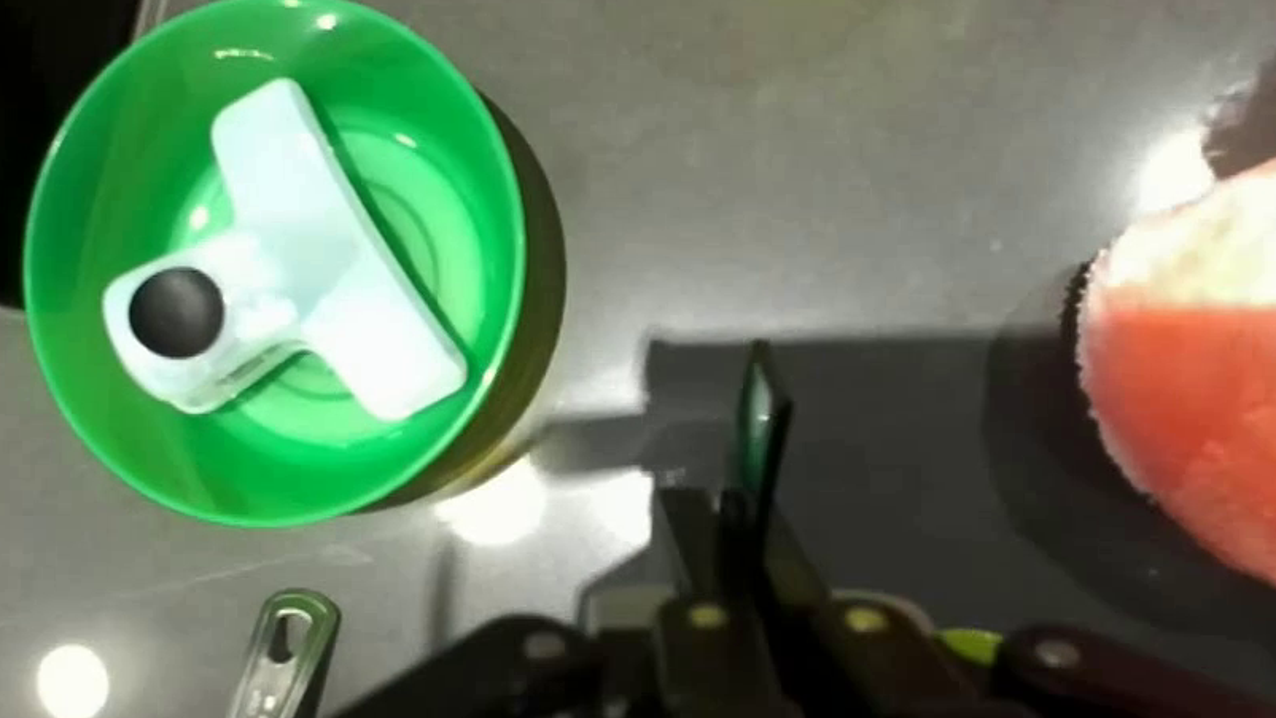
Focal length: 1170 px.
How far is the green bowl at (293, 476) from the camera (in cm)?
28.7
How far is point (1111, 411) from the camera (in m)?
0.229
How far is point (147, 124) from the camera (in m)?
0.286
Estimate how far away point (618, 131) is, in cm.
29.4
